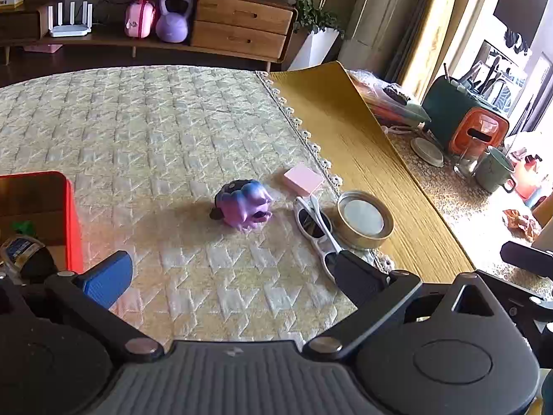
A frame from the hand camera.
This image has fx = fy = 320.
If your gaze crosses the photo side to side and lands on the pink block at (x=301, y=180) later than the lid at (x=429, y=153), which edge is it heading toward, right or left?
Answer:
Left
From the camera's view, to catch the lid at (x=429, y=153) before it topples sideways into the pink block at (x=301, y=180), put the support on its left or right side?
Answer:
Left
